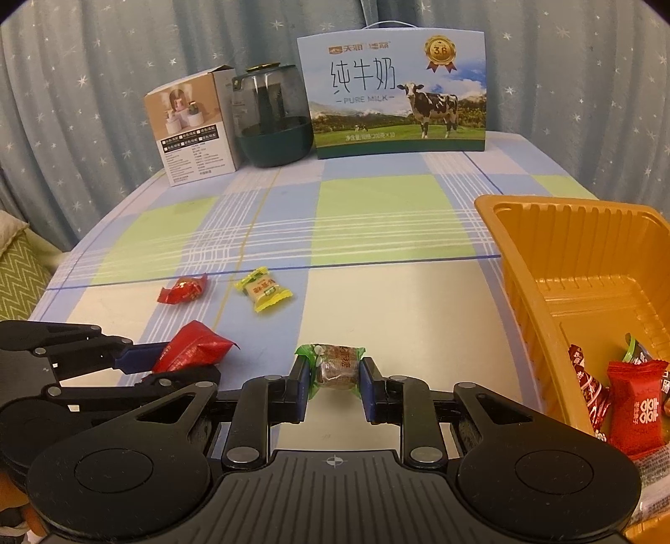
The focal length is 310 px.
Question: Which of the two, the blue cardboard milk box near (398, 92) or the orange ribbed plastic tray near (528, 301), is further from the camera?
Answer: The blue cardboard milk box is farther.

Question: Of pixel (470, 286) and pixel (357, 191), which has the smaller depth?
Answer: Pixel (470, 286) is closer.

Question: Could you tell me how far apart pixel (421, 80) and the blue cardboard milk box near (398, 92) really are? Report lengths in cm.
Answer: Best guess: 4.0 cm.

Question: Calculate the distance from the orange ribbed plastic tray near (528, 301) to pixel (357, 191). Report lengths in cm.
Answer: I get 27.3 cm.

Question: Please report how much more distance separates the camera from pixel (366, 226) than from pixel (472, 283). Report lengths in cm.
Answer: It's 7.4 cm farther away.

